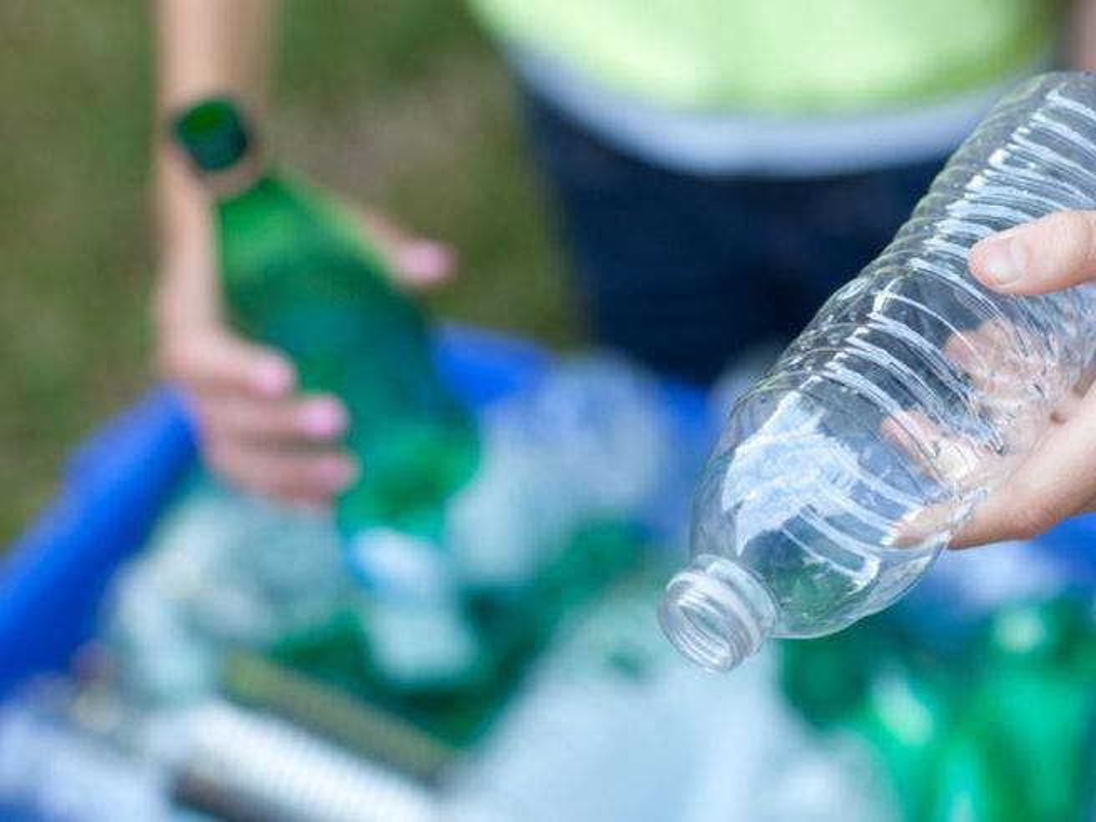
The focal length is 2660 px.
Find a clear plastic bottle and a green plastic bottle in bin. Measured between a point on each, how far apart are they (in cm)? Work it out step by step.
Clear plastic bottle: pixel (916, 380), depth: about 65.4 cm
Green plastic bottle in bin: pixel (358, 365), depth: about 99.3 cm
Offset across the image: about 19.2 cm
Depth offset = 99.3 - 65.4 = 33.9 cm
Distance = sqrt(offset across the image^2 + depth offset^2) = sqrt(19.2^2 + 33.9^2) = 39.0 cm
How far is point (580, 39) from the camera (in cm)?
99.8
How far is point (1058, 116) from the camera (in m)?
0.681
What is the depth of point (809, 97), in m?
0.983
